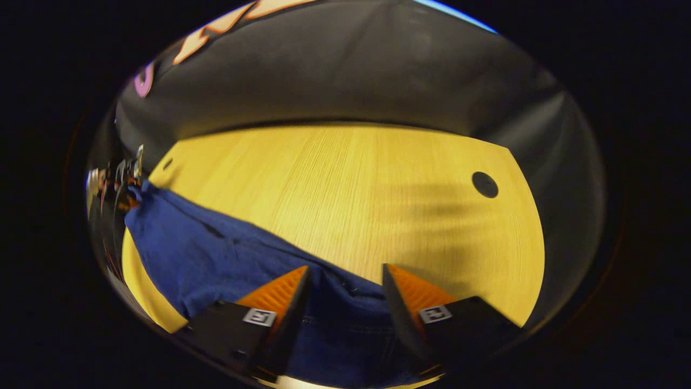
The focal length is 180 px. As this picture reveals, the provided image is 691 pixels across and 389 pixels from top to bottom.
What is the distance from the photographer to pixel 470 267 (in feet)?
0.524

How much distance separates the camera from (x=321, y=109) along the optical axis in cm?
28.5

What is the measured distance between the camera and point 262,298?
0.084 metres

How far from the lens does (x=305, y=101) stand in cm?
26.5

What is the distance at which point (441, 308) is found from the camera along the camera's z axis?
0.206 ft

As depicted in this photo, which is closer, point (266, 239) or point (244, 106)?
point (266, 239)

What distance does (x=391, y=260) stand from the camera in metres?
0.179

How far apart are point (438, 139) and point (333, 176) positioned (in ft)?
0.750

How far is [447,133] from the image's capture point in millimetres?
304

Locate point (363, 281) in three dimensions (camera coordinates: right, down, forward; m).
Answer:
(0.018, 0.101, 0.165)

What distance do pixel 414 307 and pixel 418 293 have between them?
0.018 m

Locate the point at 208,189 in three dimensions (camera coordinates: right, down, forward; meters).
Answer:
(-0.271, -0.021, 0.259)

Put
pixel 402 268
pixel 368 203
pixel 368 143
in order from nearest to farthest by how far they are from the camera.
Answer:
pixel 402 268, pixel 368 203, pixel 368 143

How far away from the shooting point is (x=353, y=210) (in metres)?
0.218

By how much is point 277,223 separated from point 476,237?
271 mm

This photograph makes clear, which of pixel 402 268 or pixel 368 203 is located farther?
pixel 368 203

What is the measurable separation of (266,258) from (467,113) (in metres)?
0.438

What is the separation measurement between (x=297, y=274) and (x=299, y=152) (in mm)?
236

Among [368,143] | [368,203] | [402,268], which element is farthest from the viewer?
[368,143]

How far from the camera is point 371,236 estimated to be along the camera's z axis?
19.7 centimetres

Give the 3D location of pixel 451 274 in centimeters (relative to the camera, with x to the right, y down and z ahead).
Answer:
(12.5, 10.2, 16.0)

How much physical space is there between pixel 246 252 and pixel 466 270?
10.98 inches
